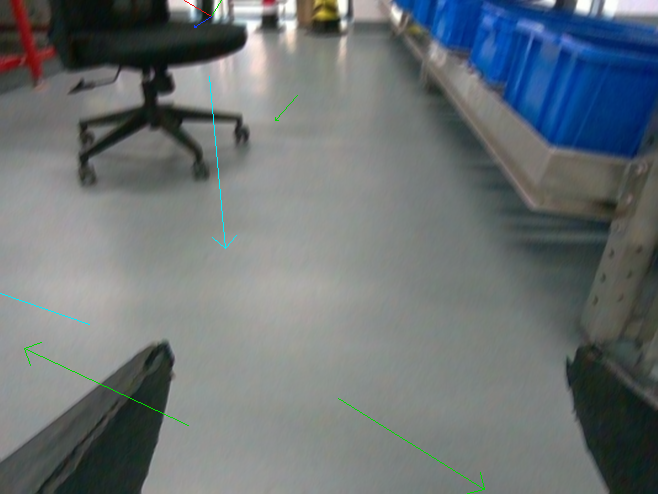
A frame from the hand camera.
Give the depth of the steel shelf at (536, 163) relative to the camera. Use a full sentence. Seen from the camera, the steel shelf at (536, 163) lies at a depth of 0.83 meters.
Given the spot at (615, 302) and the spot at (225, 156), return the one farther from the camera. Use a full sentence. Out of the spot at (615, 302) and the spot at (225, 156), the one further from the camera is the spot at (225, 156).
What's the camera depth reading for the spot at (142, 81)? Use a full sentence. The camera sees the spot at (142, 81) at a depth of 1.72 meters.
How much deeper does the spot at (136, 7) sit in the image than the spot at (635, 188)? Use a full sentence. The camera's distance to the spot at (136, 7) is greater than its distance to the spot at (635, 188) by 0.94 meters.
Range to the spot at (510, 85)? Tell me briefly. The spot at (510, 85) sits 1.05 meters from the camera.
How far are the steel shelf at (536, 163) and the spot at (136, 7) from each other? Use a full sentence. The distance from the steel shelf at (536, 163) to the spot at (136, 7) is 1.52 meters.
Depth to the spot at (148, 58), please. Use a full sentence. The z-distance from the camera to the spot at (148, 58) is 1.40 meters.
